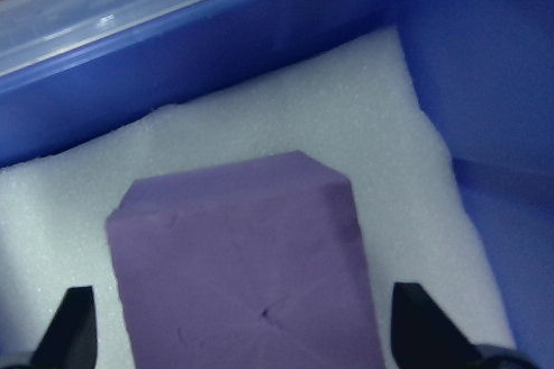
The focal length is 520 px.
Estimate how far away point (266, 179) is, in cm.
13.8
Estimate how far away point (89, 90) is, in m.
0.158
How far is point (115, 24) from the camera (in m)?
0.145
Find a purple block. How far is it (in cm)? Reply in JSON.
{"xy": [242, 276], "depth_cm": 12.0}
